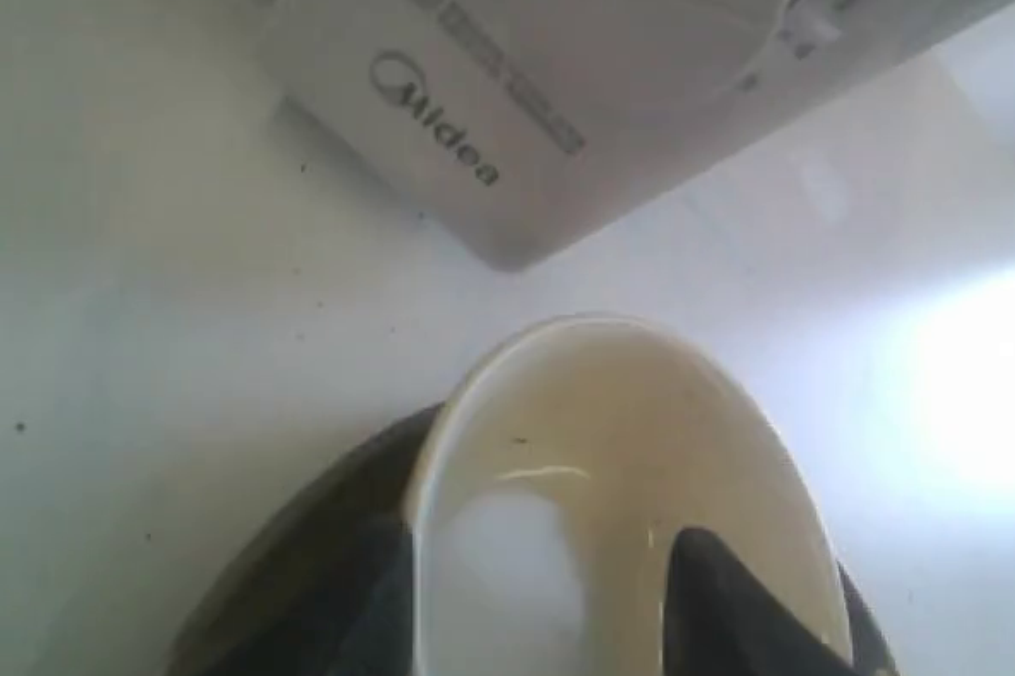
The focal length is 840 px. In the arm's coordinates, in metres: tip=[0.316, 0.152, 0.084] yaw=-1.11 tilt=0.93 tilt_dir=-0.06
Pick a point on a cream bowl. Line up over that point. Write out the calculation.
Cream bowl: at (599, 432)
Spot straight below the gripper: (314, 635)
Error right in the picture: about 0.063 m
Error up in the picture: about 0.053 m
Picture right, in the arm's axes = (cos(yaw), sin(yaw)) = (cos(-1.11), sin(-1.11)) = (0.445, -0.896)
Picture up, in the arm's axes = (-sin(yaw), cos(yaw)) = (0.896, 0.445)
Move = error right * picture right + error up * picture up = 0.063 * (0.445, -0.896) + 0.053 * (0.896, 0.445) = (0.076, -0.033) m
Target = tip + move = (0.316, 0.152) + (0.076, -0.033) = (0.392, 0.119) m
Distance to move = sqrt(0.076^2 + (-0.033)^2) = 0.083 m
Lined up to begin with (within 0.02 m)? 0.083 >= 0.02, so no
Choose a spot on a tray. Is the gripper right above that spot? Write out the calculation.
Tray: at (283, 570)
Spot straight below the gripper: (314, 635)
Error right in the picture: about -0.013 m
Error up in the picture: about 0.011 m
Picture right, in the arm's axes = (cos(yaw), sin(yaw)) = (cos(-1.11), sin(-1.11)) = (0.445, -0.896)
Picture up, in the arm's axes = (-sin(yaw), cos(yaw)) = (0.896, 0.445)
Move = error right * picture right + error up * picture up = -0.013 * (0.445, -0.896) + 0.011 * (0.896, 0.445) = (0.004, 0.017) m
Target = tip + move = (0.316, 0.152) + (0.004, 0.017) = (0.320, 0.169) m
Distance to move = sqrt(0.004^2 + 0.017^2) = 0.017 m
Lined up (within 0.02 m)? 0.017 < 0.02, so yes
